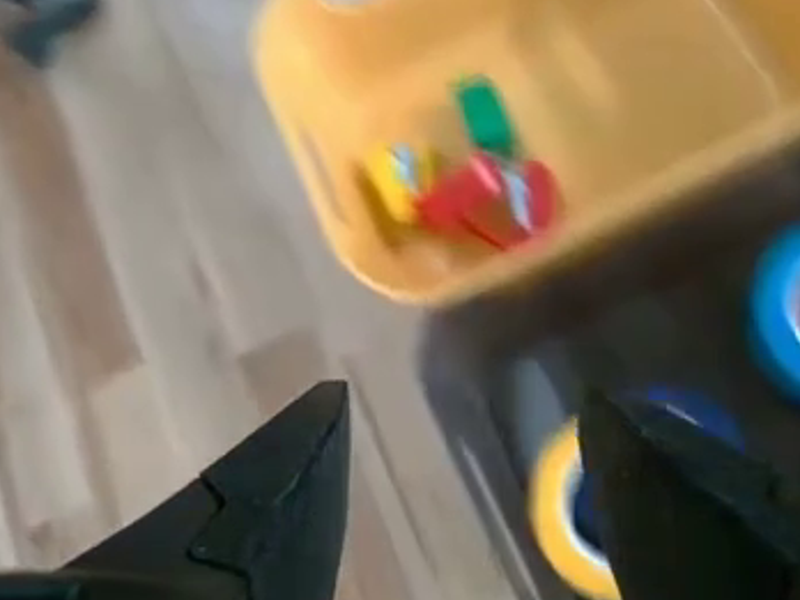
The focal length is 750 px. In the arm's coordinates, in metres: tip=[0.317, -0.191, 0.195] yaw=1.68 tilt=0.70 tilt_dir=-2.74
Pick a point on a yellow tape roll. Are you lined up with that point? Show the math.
Yellow tape roll: pixel (582, 566)
Going straight down, the gripper lands at: (541, 465)
Error right in the image ≈ 0.012 m
Error up in the image ≈ -0.031 m
Image right, in the arm's axes = (cos(yaw), sin(yaw)) = (cos(1.68), sin(1.68)) = (-0.109, 0.994)
Image up, in the arm's axes = (-sin(yaw), cos(yaw)) = (-0.994, -0.109)
Move = error right × image right + error up × image up = 0.012 × (-0.109, 0.994) + (-0.031) × (-0.994, -0.109) = (0.030, 0.015) m
Goal = tip + move = (0.317, -0.191) + (0.030, 0.015) = (0.347, -0.176) m
Distance to move = √(0.030² + 0.015²) = 0.034 m
Lined up (within 0.02 m)? 0.034 ≥ 0.02, so no
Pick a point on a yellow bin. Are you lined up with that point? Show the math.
Yellow bin: pixel (679, 14)
Going straight down, the gripper lands at: (541, 465)
Error right in the image ≈ 0.068 m
Error up in the image ≈ 0.196 m
Image right, in the arm's axes = (cos(yaw), sin(yaw)) = (cos(1.68), sin(1.68)) = (-0.109, 0.994)
Image up, in the arm's axes = (-sin(yaw), cos(yaw)) = (-0.994, -0.109)
Move = error right × image right + error up × image up = 0.068 × (-0.109, 0.994) + 0.196 × (-0.994, -0.109) = (-0.202, 0.046) m
Goal = tip + move = (0.317, -0.191) + (-0.202, 0.046) = (0.115, -0.145) m
Distance to move = √((-0.202)² + 0.046²) = 0.207 m
Lined up (within 0.02 m)? 0.207 ≥ 0.02, so no
